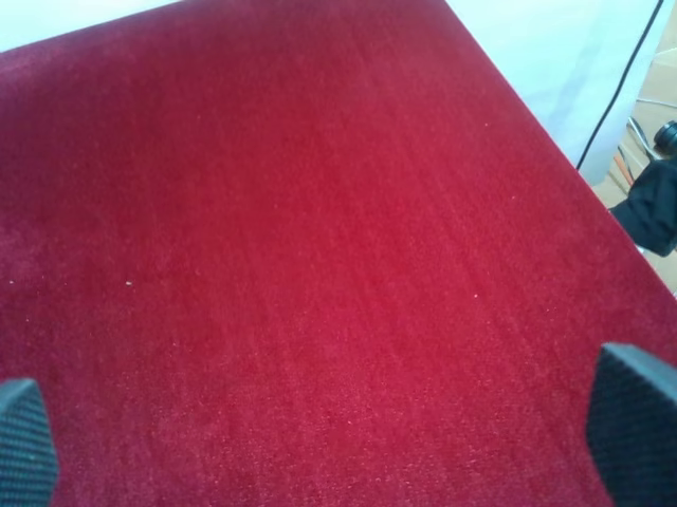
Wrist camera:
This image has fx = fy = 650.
Of point (457, 54) and point (519, 75), the one farther from the camera is point (519, 75).
